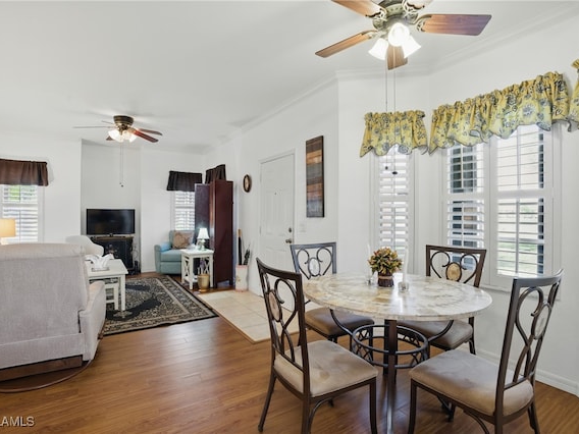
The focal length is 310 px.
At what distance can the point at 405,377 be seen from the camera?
244cm

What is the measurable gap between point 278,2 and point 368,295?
79.5 inches

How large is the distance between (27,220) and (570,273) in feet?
24.8

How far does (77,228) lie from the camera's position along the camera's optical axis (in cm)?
605

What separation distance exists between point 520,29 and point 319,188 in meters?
2.15

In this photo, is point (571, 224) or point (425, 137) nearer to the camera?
point (571, 224)

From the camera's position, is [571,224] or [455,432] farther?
[571,224]

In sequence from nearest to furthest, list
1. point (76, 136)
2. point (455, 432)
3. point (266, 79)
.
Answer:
1. point (455, 432)
2. point (266, 79)
3. point (76, 136)

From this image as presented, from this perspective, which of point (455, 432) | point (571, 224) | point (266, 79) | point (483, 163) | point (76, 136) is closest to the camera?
point (455, 432)

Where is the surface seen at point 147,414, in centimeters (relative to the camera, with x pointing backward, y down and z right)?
(-199, 125, -90)

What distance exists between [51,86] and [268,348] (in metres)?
3.72

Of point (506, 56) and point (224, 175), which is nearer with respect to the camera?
point (506, 56)

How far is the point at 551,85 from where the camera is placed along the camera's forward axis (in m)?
2.24

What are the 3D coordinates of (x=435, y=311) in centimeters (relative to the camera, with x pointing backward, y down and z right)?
(-155, 47, 72)

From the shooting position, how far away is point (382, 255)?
2.08m

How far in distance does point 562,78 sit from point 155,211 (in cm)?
678

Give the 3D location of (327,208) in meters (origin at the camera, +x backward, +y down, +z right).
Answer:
(-3.44, -0.09, 0.42)

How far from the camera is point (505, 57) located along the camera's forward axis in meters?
2.56

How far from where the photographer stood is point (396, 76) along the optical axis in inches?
124

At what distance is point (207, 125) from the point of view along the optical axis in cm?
520

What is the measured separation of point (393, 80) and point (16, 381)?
4114 millimetres

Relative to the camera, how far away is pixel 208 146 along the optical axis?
670 centimetres

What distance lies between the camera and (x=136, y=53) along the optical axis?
2811 mm
